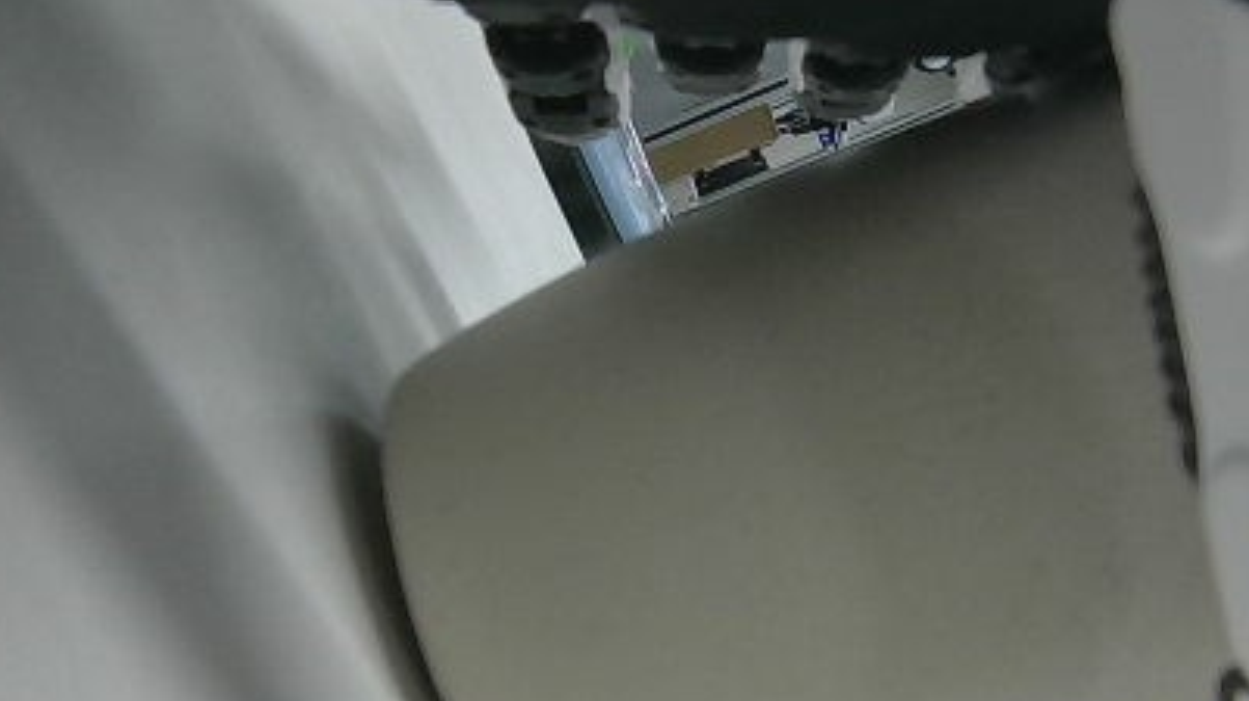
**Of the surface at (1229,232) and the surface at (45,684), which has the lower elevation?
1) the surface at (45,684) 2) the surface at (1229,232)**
1) the surface at (45,684)

